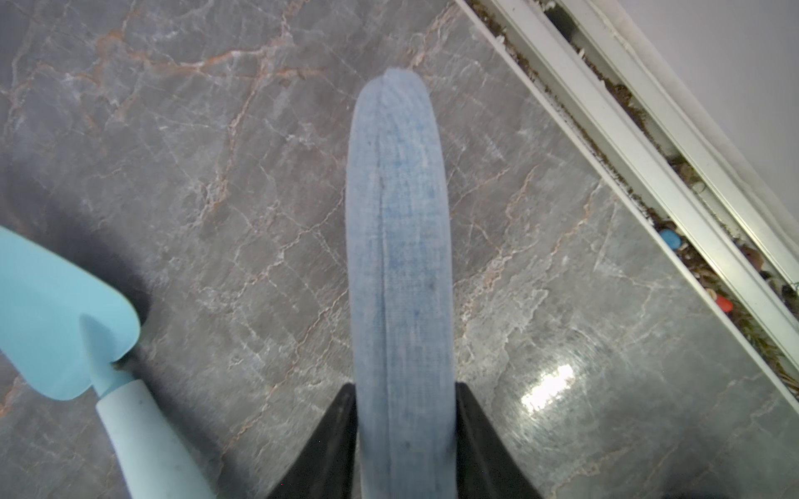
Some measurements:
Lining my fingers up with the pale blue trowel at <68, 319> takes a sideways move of 15.7 cm left.
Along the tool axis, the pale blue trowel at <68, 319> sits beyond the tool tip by 3.9 cm.
